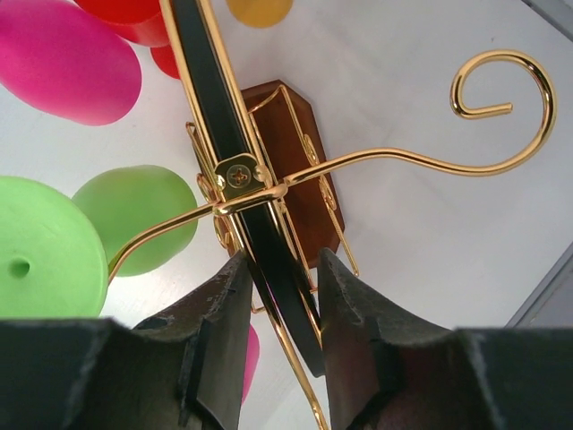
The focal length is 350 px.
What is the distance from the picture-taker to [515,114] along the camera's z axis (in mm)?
409

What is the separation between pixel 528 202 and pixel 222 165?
1.427 ft

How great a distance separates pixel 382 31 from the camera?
393 mm

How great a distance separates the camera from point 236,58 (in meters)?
0.391

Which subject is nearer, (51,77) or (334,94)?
(51,77)

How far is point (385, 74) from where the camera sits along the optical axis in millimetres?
399

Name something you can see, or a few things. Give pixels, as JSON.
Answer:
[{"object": "wine glass rack", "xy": [285, 148]}]

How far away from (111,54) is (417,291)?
405 millimetres

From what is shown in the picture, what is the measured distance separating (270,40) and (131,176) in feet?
0.799

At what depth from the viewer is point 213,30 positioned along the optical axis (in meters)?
0.125

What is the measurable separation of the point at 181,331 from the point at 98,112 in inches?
10.15

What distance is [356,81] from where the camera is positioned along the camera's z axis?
1.310ft

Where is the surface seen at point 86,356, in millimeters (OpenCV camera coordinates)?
(-19, 13, 32)

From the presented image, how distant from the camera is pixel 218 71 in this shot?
0.125m

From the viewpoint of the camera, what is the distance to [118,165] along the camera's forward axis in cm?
40.4

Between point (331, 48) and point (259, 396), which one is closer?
point (331, 48)

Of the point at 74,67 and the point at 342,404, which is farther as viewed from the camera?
the point at 74,67

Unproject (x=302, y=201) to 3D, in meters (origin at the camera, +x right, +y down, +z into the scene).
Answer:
(0.015, -0.016, 0.410)
